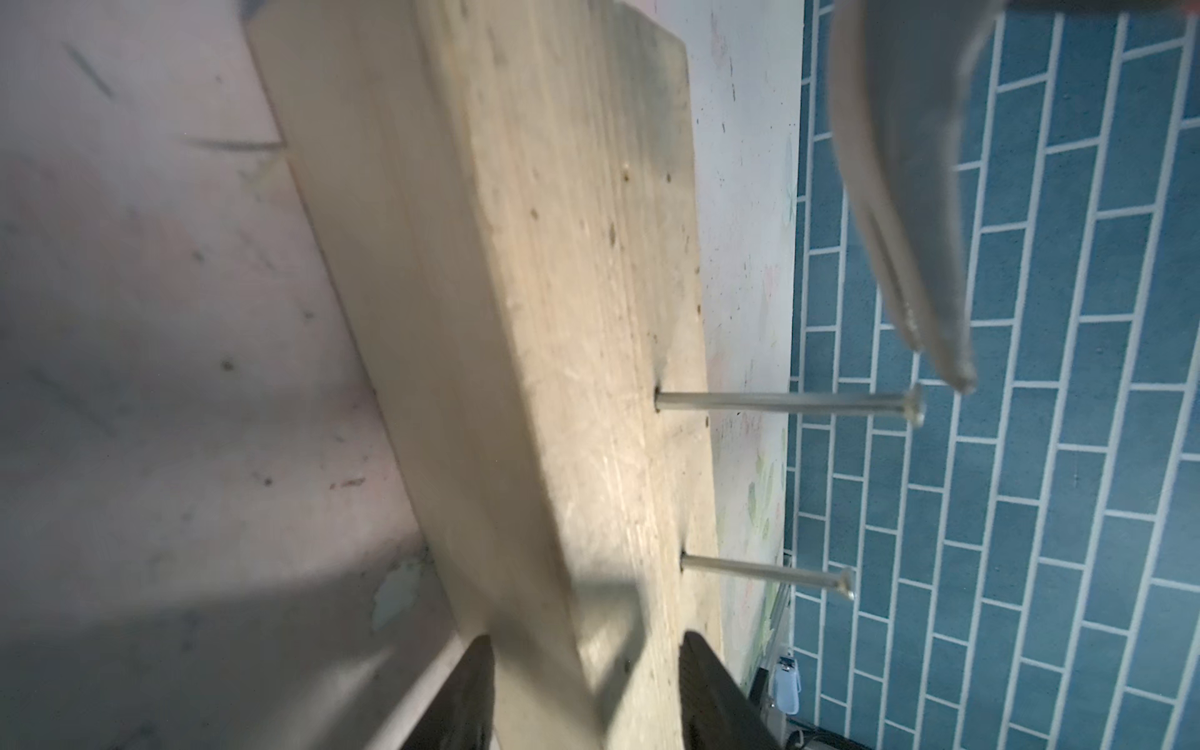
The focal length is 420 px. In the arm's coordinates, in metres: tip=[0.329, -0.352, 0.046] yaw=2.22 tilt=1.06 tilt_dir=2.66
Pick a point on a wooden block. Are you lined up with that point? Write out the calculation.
Wooden block: at (489, 129)
Where the gripper would land, going straight down: (586, 640)
Gap right in the picture ≈ -0.036 m
Gap up in the picture ≈ 0.086 m
Picture right, in the arm's axes = (cos(yaw), sin(yaw)) = (cos(2.22), sin(2.22)) = (-0.605, 0.797)
Picture up, in the arm's axes = (-sin(yaw), cos(yaw)) = (-0.797, -0.605)
Move = gap right · picture right + gap up · picture up = -0.036 · (-0.605, 0.797) + 0.086 · (-0.797, -0.605) = (-0.047, -0.081) m
New position = tip + move = (0.329, -0.352) + (-0.047, -0.081) = (0.282, -0.433) m
Length of the move = √((-0.047)² + (-0.081)²) = 0.094 m
Lined up (within 0.02 m)? 0.094 ≥ 0.02, so no
